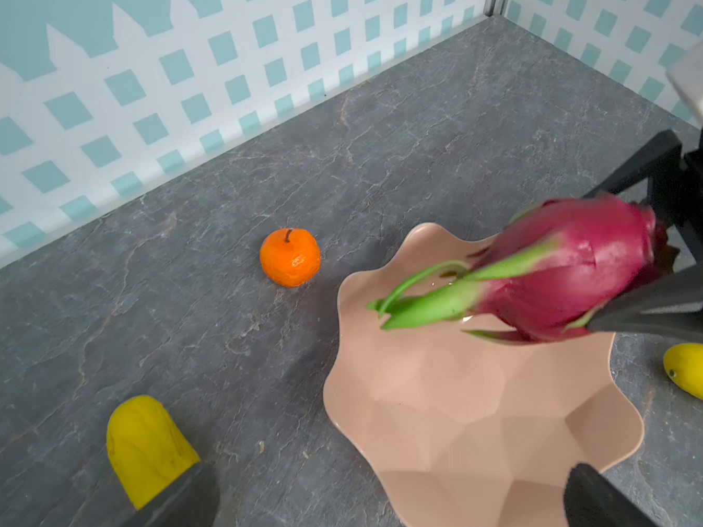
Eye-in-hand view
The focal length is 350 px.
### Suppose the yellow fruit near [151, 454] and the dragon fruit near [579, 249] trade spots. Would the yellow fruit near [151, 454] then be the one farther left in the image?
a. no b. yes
a

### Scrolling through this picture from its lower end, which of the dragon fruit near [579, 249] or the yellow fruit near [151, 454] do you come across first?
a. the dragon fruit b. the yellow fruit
b

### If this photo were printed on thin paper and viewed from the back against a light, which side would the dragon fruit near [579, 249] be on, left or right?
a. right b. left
b

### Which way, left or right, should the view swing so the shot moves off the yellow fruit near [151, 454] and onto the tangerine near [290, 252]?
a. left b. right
b

